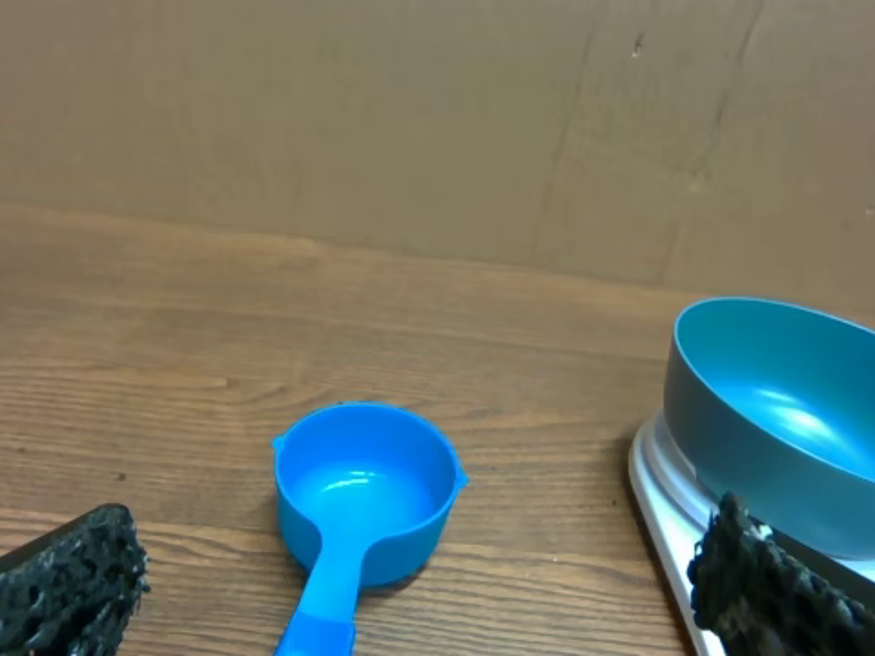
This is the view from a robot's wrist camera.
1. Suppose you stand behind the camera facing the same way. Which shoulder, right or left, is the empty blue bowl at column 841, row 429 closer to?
Right
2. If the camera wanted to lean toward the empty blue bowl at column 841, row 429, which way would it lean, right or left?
Right
